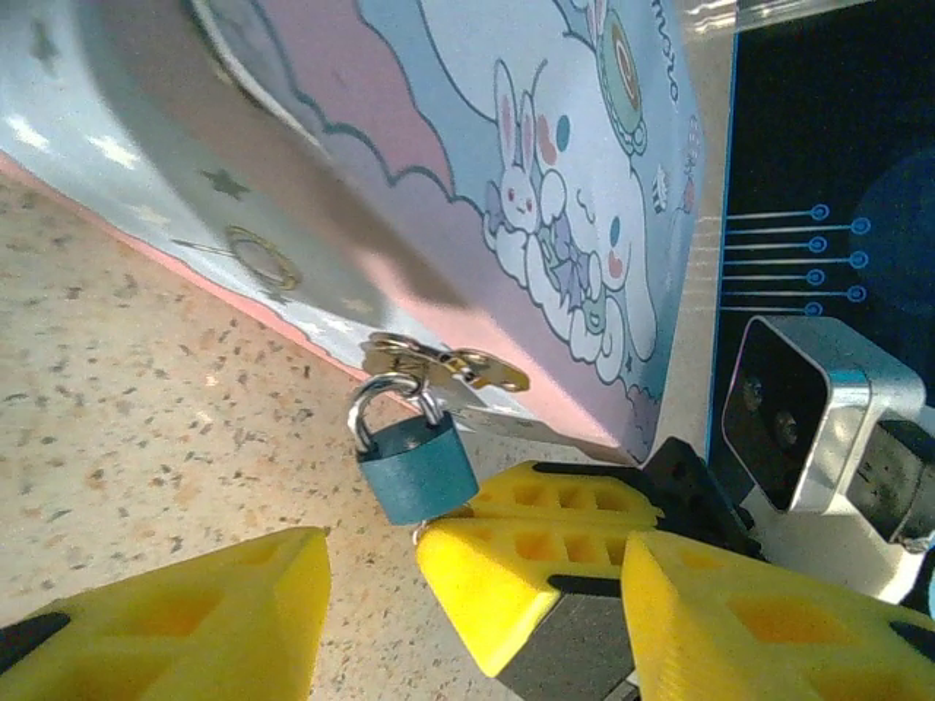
Query: Is the padlock at pixel column 417, row 465 within a radius of 83 millimetres around the gripper fingertips? True or false?
Result: true
Query: Q: lateral offset of the brass hasp at pixel column 439, row 362 from the end effector's fingertips. Answer in millimeters.
Result: 8 millimetres left
Query: Work out how far the tin at pixel column 482, row 175 is from the camera's viewpoint. Answer in millimeters.
Result: about 92 millimetres
Query: need to line up on the tin at pixel column 482, row 175, how much each way
Answer in millimeters.
Result: 1 millimetre right / 56 millimetres up
Query: how far do I still have to push forward to be even with the brass hasp at pixel column 439, row 362
Answer in millimeters.
Result: about 37 millimetres
